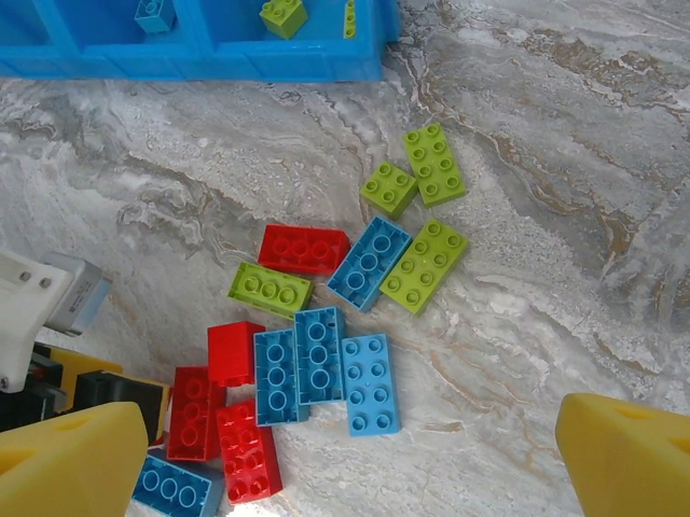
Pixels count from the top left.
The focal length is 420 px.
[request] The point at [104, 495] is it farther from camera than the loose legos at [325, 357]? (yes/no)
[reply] no
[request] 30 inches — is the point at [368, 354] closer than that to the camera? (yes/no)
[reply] yes
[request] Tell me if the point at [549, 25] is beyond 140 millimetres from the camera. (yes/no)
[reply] yes
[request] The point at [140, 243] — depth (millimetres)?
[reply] The point at [140, 243] sits about 386 millimetres away.
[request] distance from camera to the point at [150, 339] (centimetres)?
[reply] Estimated at 35.4 centimetres.
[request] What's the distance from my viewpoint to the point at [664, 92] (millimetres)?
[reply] 299 millimetres, roughly.
